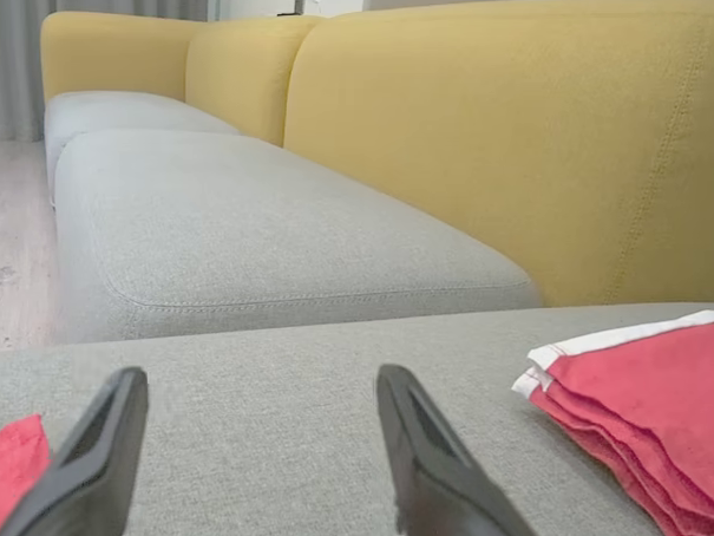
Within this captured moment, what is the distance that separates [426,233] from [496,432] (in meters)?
0.51

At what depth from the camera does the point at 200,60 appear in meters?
2.37

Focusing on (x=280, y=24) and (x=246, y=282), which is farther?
(x=280, y=24)

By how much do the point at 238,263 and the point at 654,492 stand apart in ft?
1.46

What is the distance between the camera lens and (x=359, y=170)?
4.194 feet

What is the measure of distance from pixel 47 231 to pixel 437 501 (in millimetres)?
1859

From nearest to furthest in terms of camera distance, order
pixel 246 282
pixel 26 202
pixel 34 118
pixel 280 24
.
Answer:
pixel 246 282, pixel 280 24, pixel 26 202, pixel 34 118

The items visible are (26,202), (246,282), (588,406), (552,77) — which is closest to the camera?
(588,406)

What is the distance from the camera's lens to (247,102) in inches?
72.17

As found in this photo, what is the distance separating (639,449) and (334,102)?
1.22 m

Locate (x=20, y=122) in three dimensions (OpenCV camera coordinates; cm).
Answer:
(-186.2, -82.8, 306.7)

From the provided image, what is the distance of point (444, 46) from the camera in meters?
1.04

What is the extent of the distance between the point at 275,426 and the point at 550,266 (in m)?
0.61

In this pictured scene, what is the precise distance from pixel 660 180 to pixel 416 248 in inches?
11.11

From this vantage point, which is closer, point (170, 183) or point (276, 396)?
point (276, 396)

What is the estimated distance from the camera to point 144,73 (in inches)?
99.20

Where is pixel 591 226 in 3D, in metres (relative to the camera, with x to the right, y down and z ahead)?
(0.287, -0.048, 0.779)

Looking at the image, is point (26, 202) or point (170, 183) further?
point (26, 202)

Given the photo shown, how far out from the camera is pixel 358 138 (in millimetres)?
1282

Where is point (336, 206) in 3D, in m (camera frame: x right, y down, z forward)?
(-0.030, -0.086, 0.842)

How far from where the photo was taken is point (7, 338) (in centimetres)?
104.1

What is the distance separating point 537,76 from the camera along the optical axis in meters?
0.86

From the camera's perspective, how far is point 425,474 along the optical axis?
8.2 cm
